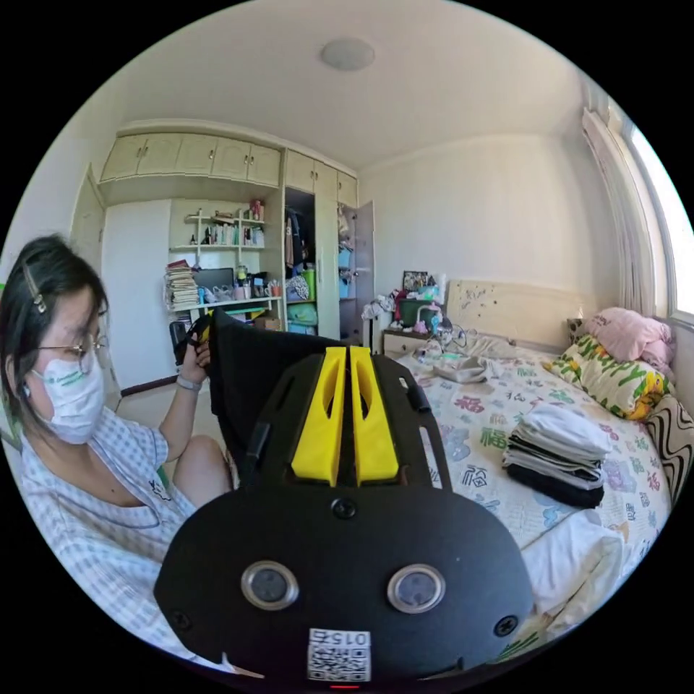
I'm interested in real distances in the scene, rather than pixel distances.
Tell me the distance between the spot at (220, 198) and the spot at (442, 279). Roughly is fine. Answer in a sentence.
It's about 10 feet.
Do you think the spot at (483, 444) or the spot at (220, 198) is closer to the camera? Answer in a sentence.
That would be the spot at (483, 444).
distance from camera to the spot at (327, 232)? Roughly is fine. Answer in a sentence.
I'd say 8 feet.
